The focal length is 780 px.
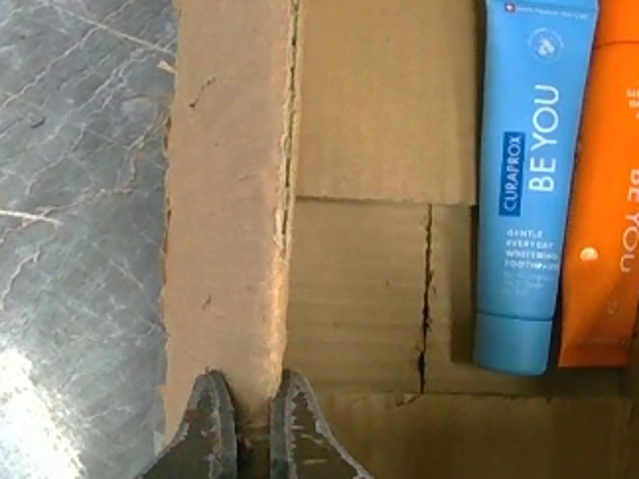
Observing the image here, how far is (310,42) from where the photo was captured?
30.1cm

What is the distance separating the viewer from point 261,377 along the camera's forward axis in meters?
0.126

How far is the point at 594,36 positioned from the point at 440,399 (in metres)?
0.154

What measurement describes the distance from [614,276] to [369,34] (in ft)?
0.435

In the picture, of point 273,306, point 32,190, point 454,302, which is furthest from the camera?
point 454,302

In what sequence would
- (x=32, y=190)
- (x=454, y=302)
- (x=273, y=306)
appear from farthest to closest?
(x=454, y=302) → (x=32, y=190) → (x=273, y=306)

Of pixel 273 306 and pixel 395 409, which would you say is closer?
pixel 273 306

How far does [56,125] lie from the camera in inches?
11.58

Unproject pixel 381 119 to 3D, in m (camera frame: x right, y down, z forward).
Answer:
(0.024, -0.047, 0.308)

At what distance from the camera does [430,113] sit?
311 millimetres

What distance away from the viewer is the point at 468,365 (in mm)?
316

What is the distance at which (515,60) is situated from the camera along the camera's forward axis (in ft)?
0.990

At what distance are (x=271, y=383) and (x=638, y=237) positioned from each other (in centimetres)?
22.4

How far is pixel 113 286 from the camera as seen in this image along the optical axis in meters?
0.298

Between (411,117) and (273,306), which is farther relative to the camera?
(411,117)

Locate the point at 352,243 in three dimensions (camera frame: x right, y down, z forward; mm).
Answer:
(13, 2, 309)

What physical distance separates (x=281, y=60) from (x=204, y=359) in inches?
2.42

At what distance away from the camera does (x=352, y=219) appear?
0.309 metres

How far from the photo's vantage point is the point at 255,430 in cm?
11.2

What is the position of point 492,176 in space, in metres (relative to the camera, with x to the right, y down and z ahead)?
(0.066, -0.024, 0.305)

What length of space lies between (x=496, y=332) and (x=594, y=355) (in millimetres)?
44

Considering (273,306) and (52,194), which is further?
(52,194)

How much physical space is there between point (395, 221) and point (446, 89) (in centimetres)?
5.5
